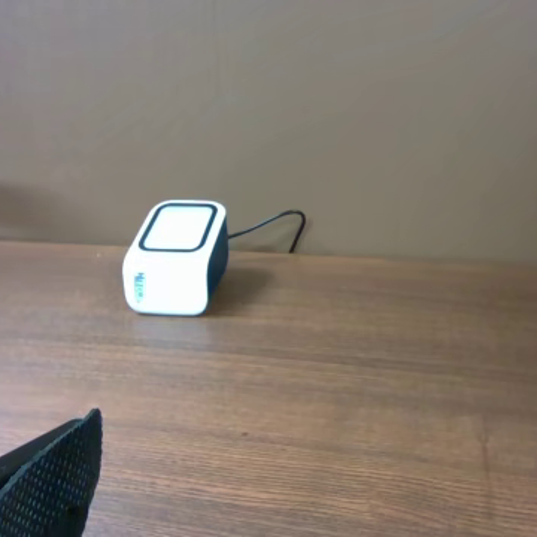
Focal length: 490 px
Prompt: Would the white barcode scanner at (176, 258) go between two walls 8 cm apart? True or false?
Response: false

